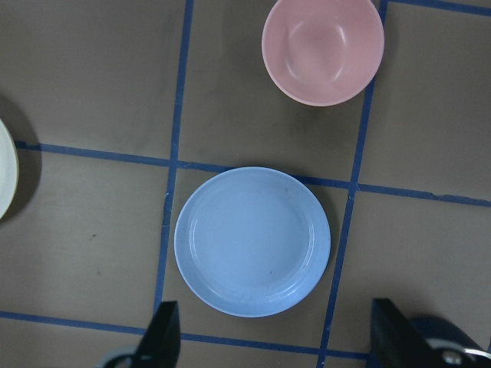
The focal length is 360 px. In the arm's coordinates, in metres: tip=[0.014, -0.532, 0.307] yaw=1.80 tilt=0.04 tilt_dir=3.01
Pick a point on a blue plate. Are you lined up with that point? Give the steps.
Blue plate: pixel (253, 235)
Going straight down, the gripper lands at: (253, 209)
Offset right in the image ≈ -0.002 m
Offset up in the image ≈ -0.035 m
Image right, in the arm's axes = (cos(yaw), sin(yaw)) = (cos(1.80), sin(1.80)) = (-0.227, 0.974)
Image up, in the arm's axes = (-sin(yaw), cos(yaw)) = (-0.974, -0.227)
Move = offset right × image right + offset up × image up = -0.002 × (-0.227, 0.974) + (-0.035) × (-0.974, -0.227) = (0.035, 0.006) m
Goal = tip + move = (0.014, -0.532) + (0.035, 0.006) = (0.049, -0.526) m
Distance to move = √(0.035² + 0.006²) = 0.036 m
Lined up (within 0.02 m)? 0.036 ≥ 0.02, so no
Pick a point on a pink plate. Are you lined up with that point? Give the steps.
Pink plate: pixel (323, 45)
Going straight down, the gripper lands at: (253, 209)
Offset right in the image ≈ 0.089 m
Offset up in the image ≈ 0.204 m
Image right, in the arm's axes = (cos(yaw), sin(yaw)) = (cos(1.80), sin(1.80)) = (-0.227, 0.974)
Image up, in the arm's axes = (-sin(yaw), cos(yaw)) = (-0.974, -0.227)
Move = offset right × image right + offset up × image up = 0.089 × (-0.227, 0.974) + 0.204 × (-0.974, -0.227) = (-0.219, 0.040) m
Goal = tip + move = (0.014, -0.532) + (-0.219, 0.040) = (-0.205, -0.492) m
Distance to move = √((-0.219)² + 0.040²) = 0.223 m
Lined up (within 0.02 m)? 0.223 ≥ 0.02, so no
